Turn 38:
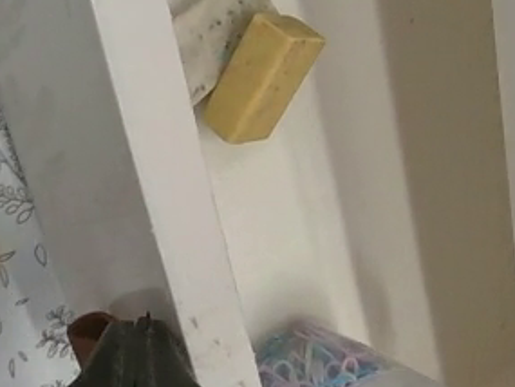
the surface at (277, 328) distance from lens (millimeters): 235
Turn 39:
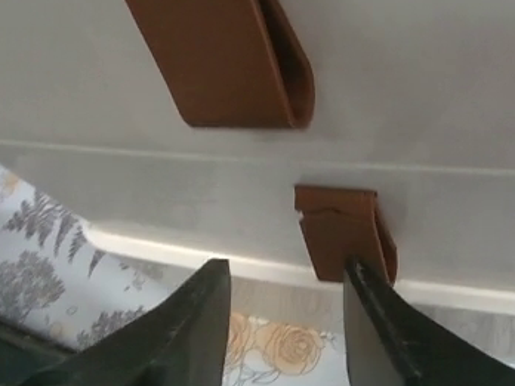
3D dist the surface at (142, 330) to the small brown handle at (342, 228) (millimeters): 60
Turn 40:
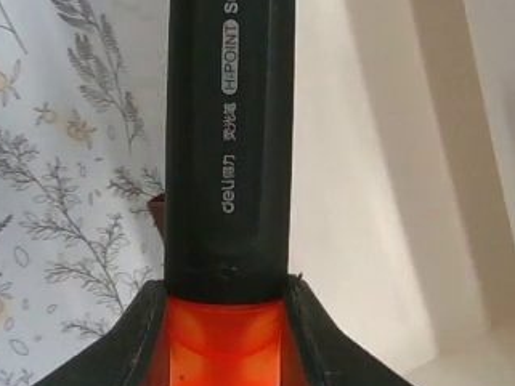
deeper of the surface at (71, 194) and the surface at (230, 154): surface at (71, 194)
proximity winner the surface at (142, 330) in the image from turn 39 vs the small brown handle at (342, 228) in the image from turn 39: surface at (142, 330) in the image from turn 39
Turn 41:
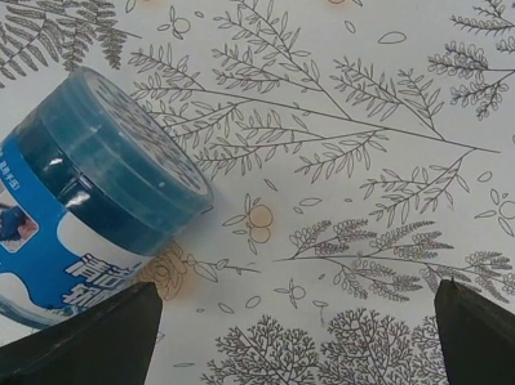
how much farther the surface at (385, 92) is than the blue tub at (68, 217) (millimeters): 53
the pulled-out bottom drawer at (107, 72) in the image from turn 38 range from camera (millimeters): 108
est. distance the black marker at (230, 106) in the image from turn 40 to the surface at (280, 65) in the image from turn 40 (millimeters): 13
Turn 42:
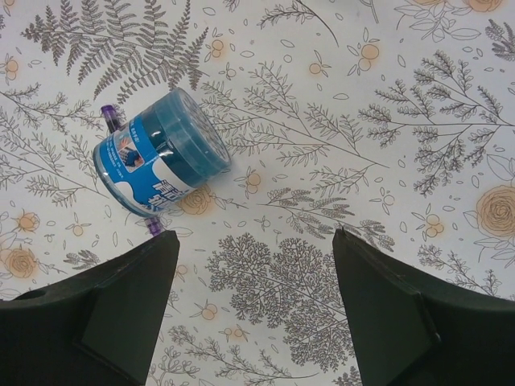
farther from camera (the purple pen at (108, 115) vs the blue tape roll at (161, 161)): purple pen
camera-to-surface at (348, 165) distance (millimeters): 246
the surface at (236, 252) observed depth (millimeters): 261
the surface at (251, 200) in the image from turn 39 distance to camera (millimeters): 158
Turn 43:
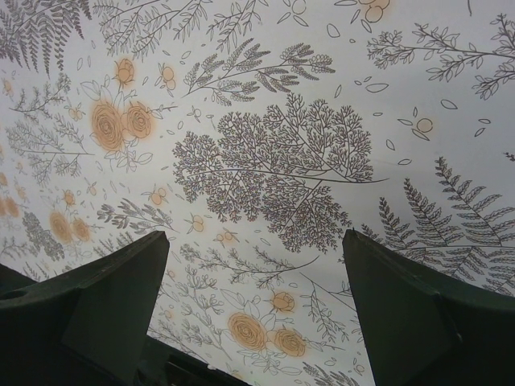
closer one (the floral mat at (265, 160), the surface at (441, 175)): surface at (441, 175)
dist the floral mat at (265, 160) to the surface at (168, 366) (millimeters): 281
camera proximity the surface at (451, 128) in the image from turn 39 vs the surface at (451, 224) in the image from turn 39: surface at (451, 128) in the image from turn 39
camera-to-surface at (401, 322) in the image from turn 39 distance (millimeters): 98
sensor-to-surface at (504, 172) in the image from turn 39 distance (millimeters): 111
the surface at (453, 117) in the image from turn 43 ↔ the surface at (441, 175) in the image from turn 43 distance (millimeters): 30
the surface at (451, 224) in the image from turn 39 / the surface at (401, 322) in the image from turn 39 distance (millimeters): 47
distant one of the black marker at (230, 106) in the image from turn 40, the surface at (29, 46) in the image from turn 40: surface at (29, 46) in the image from turn 40
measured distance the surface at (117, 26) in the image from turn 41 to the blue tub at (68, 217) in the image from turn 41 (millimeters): 98
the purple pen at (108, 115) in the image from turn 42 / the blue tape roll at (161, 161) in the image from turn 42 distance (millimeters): 96
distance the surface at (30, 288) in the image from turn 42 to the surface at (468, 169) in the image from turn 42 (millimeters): 382
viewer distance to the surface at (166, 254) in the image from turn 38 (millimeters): 117
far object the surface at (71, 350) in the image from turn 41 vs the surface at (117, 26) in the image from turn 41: surface at (117, 26) in the image from turn 41
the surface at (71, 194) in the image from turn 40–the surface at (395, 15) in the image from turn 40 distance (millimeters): 171
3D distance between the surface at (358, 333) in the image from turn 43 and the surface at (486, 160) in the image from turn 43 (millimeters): 142
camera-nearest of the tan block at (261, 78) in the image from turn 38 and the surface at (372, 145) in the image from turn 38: tan block at (261, 78) in the image from turn 38
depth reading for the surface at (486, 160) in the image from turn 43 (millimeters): 156
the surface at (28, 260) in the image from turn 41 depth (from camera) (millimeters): 160
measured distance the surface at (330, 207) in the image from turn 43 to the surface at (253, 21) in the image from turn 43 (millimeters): 124
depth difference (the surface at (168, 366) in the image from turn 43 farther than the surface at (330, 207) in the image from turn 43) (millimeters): 153
